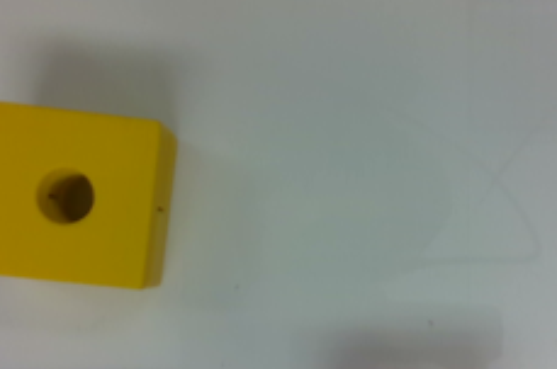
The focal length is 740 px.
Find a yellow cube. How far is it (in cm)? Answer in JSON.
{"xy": [76, 183], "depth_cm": 22.7}
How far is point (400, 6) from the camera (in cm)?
24.2
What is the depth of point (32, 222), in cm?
21.0
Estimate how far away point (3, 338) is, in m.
0.24
